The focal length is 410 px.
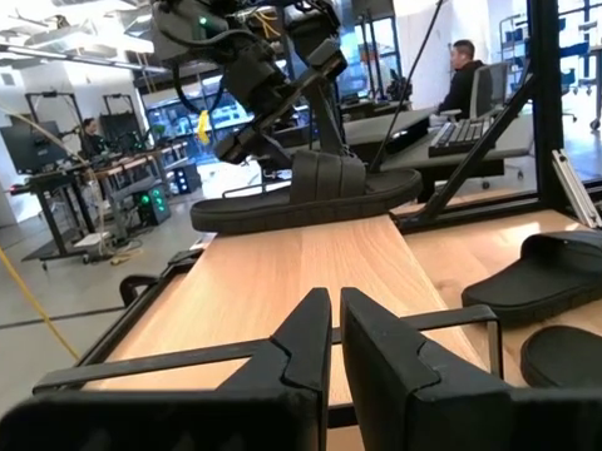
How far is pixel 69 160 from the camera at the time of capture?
140.76 inches

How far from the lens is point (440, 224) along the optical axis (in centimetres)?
73.3

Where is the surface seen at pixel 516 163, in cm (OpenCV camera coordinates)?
(49.7, -14.3, 94.5)

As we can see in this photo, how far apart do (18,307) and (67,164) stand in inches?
53.13

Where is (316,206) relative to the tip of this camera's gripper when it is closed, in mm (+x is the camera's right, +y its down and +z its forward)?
(8, -40, 307)

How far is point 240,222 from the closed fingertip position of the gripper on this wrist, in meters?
0.319

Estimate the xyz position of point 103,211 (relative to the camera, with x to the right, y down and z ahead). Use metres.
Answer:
(-1.855, -0.135, 3.761)

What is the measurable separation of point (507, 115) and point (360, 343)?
2.383 ft

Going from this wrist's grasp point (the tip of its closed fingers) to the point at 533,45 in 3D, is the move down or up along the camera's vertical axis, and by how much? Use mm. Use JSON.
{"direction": "up", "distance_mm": 305}

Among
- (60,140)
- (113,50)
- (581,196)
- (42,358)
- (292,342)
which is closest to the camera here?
(292,342)

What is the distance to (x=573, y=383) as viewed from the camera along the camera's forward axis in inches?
11.97

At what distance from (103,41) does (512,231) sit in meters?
4.929

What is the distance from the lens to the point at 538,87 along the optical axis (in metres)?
0.658

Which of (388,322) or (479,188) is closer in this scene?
(388,322)

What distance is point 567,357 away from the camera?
12.98 inches

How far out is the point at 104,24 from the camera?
4348mm

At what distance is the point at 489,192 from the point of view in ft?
2.694

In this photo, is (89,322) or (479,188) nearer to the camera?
(479,188)

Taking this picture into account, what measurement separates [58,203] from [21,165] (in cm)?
48.4

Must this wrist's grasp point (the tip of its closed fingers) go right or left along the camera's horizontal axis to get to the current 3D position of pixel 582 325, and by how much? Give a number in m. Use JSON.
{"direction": "right", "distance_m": 0.274}

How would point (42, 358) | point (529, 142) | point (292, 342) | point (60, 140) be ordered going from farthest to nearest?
point (60, 140)
point (42, 358)
point (529, 142)
point (292, 342)

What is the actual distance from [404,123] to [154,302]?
0.881 meters

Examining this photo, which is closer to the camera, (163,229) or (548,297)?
(548,297)

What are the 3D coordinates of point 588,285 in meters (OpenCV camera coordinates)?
(0.310, 0.064, 0.439)

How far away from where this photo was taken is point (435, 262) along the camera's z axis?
60.7cm

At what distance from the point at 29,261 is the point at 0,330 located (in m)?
1.392

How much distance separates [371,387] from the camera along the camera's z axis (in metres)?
0.077
